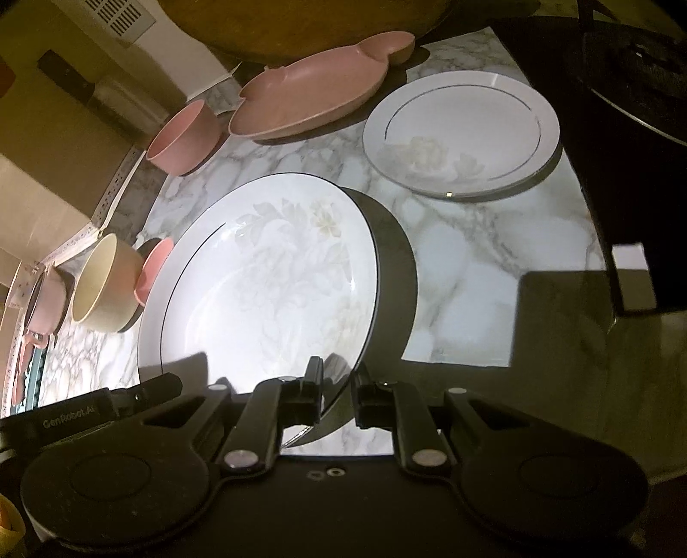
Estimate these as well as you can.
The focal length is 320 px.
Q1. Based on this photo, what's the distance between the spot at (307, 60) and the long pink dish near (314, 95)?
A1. 60 millimeters.

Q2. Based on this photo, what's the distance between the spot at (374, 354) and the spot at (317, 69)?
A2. 346 millimeters.

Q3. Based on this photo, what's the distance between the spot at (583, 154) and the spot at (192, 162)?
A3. 415 millimeters.

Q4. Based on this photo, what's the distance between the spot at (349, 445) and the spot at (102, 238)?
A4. 388 millimeters.

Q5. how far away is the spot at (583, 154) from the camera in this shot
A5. 151 millimeters.

